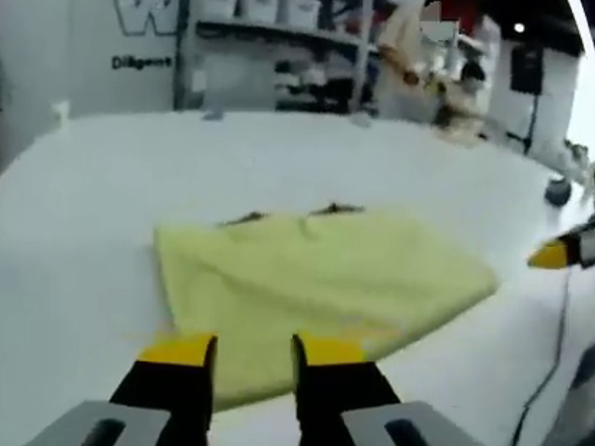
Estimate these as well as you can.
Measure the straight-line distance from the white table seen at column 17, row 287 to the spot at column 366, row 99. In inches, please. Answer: They're about 122.6 inches apart.
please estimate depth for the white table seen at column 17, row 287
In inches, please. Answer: Looks like 7.6 inches.
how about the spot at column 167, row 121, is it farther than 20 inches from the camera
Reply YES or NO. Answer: YES
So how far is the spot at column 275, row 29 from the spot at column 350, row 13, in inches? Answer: Roughly 44.9 inches in a straight line.
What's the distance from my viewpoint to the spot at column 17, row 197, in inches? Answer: 12.6 inches.
